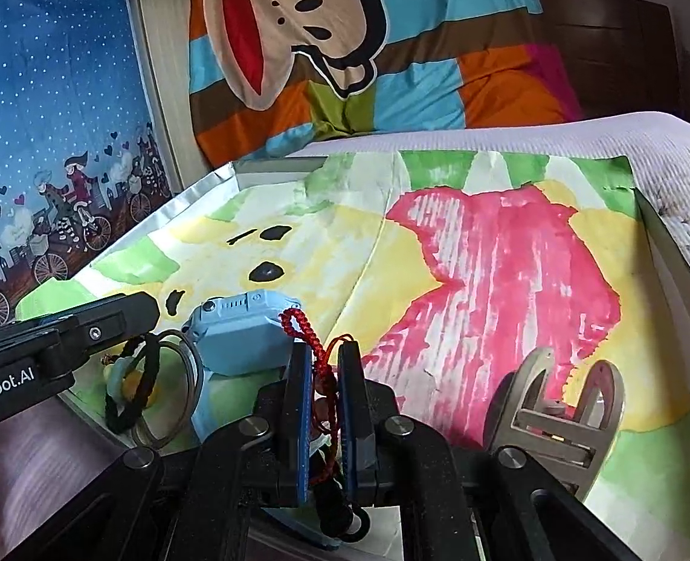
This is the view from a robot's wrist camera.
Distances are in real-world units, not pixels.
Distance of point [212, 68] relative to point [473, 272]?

128.5 cm

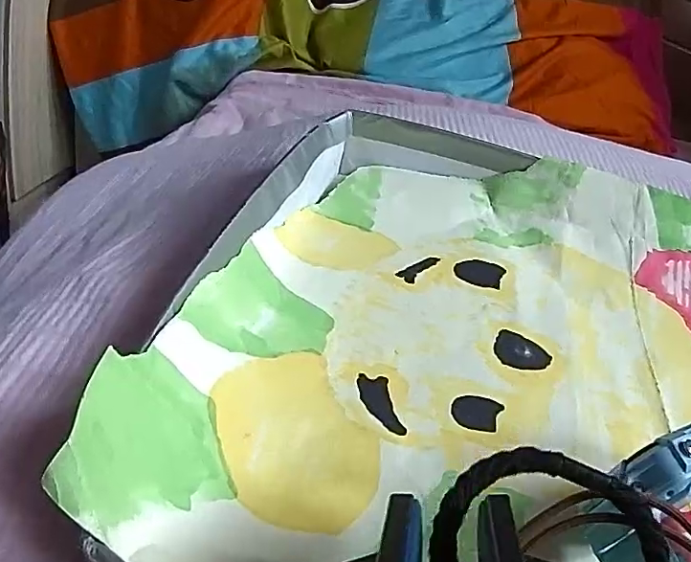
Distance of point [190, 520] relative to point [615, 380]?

16.3 cm

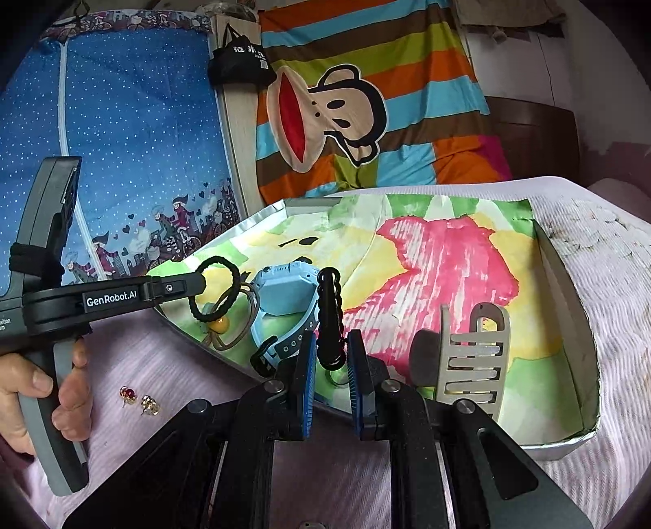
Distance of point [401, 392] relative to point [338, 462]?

5.6 cm

